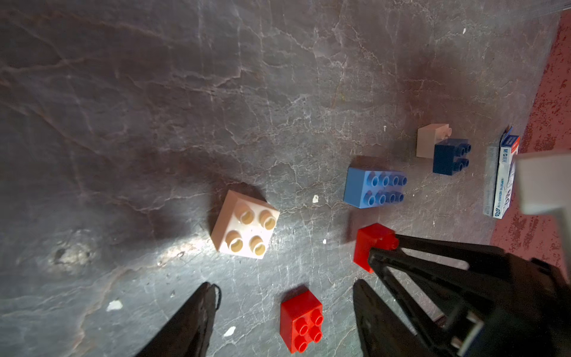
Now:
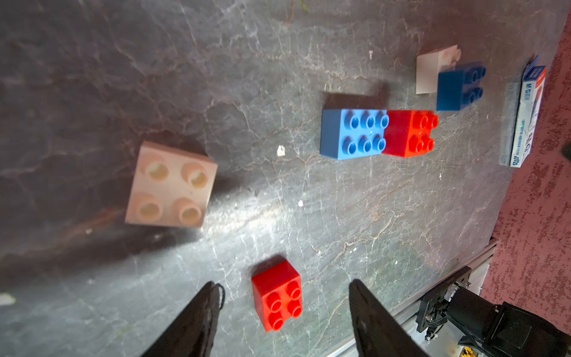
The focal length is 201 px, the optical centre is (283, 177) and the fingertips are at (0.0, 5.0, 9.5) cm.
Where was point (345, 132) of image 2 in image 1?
[367, 188]
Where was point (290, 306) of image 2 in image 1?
[312, 331]
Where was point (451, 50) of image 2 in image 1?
[444, 128]
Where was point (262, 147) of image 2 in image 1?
[303, 195]
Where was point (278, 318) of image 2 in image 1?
[303, 341]
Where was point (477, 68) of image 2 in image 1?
[465, 145]
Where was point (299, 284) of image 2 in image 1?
[321, 312]
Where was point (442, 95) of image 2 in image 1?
[437, 161]
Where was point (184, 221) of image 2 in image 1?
[256, 254]
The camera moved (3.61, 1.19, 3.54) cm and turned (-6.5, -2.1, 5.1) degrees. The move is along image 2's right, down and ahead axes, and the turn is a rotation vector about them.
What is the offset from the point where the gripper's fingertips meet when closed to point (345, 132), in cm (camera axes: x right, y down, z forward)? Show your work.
Same point in image 1: (367, 188)
Lens distortion: small
With the camera's turn undone = (367, 188) rotated by (6.5, 2.1, -5.1) degrees = (376, 157)
Shift in x = 376 - 345 = 31 px
Pixels from centre = 376 - 283 = 93 px
Depth = (focal length * move right - pixels from centre * move ahead) / shift = (201 * 3.61 - 93 * 3.54) / 31 = (725.61 - 329.22) / 31 = 396.39 / 31 = 12.8 cm
Right of the camera: about 3.9 cm
Down from the camera: about -2.7 cm
From the fingertips = (right, down, depth) - fingertips = (3.9, -2.7, 12.8) - (0.0, 5.0, 9.5) = (3.9, -7.7, 3.3) cm
Is that point where the fingertips would close? no
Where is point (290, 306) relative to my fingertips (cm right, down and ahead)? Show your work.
Same point in image 1: (312, 331)
Lens distortion: small
With the camera's turn undone = (312, 331) rotated by (6.5, 2.1, -5.1) degrees = (329, 295)
Shift in x = 329 - 290 = 39 px
Pixels from centre = 329 - 283 = 46 px
Depth = (focal length * move right - pixels from centre * move ahead) / shift = (201 * 3.61 - 46 * 3.54) / 39 = (725.61 - 162.84) / 39 = 562.77 / 39 = 14.4 cm
Right of the camera: about 0.5 cm
Down from the camera: about 8.7 cm
From the fingertips = (right, down, depth) - fingertips = (0.5, 8.7, 14.4) - (0.0, 5.0, 9.5) = (0.5, 3.7, 4.9) cm
Is that point where the fingertips would close? no
